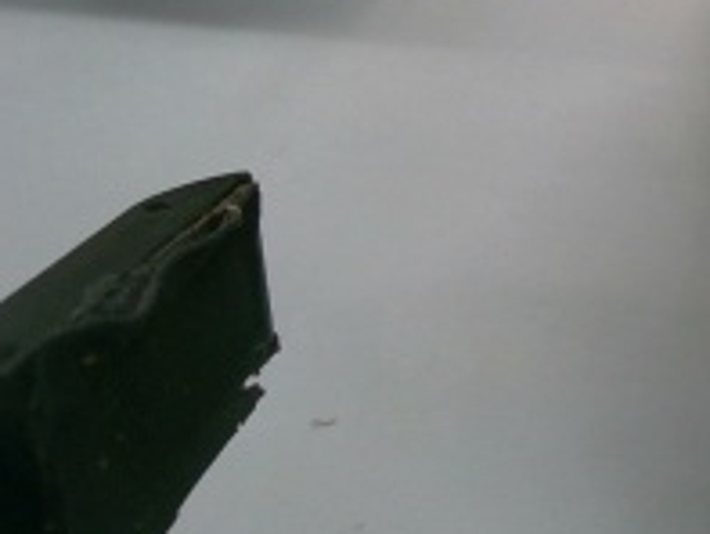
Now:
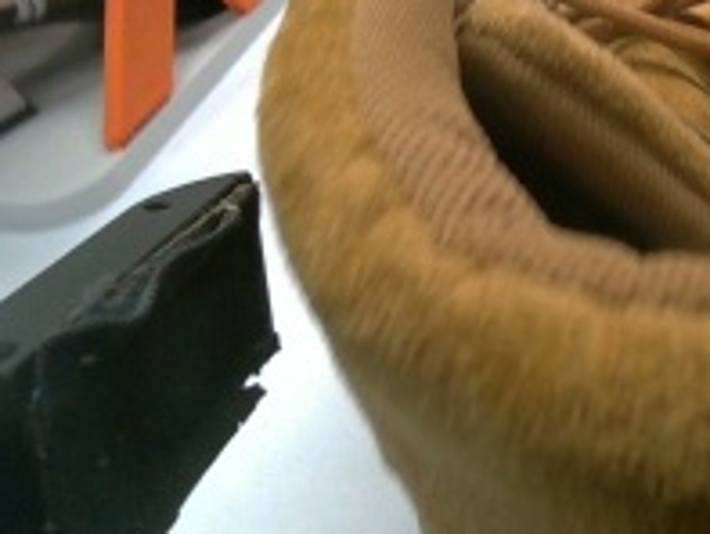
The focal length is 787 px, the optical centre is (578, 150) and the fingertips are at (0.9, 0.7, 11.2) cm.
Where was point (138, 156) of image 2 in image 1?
out of view
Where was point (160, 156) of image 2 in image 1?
out of view
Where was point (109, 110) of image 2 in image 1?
out of view
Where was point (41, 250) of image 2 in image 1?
[349, 6]
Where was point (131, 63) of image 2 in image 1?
out of view
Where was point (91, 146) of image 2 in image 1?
out of view
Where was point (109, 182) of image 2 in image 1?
out of view
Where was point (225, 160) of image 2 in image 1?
out of view
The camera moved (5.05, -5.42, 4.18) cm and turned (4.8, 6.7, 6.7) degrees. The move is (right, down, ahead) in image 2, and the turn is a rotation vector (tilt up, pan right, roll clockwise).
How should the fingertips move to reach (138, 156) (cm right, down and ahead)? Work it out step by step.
Same point in image 1: out of view, so can't triangulate
Depth by eye ≈ 29.9 cm
Right of the camera ≈ -16.9 cm
Down from the camera ≈ 0.3 cm
From the fingertips = (right, down, depth) - fingertips = (-16.9, 0.3, 29.9) - (0.9, 0.7, 11.2) = (-17.8, -0.4, 18.7) cm
Between the fingers? no
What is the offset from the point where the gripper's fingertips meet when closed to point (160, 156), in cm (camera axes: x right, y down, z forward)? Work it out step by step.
Same point in image 1: out of view, so can't triangulate
Depth by eye ≈ 30.8 cm
Right of the camera ≈ -16.5 cm
Down from the camera ≈ 0.3 cm
From the fingertips = (right, down, depth) - fingertips = (-16.5, 0.3, 30.8) - (0.9, 0.7, 11.2) = (-17.4, -0.4, 19.6) cm
Between the fingers? no
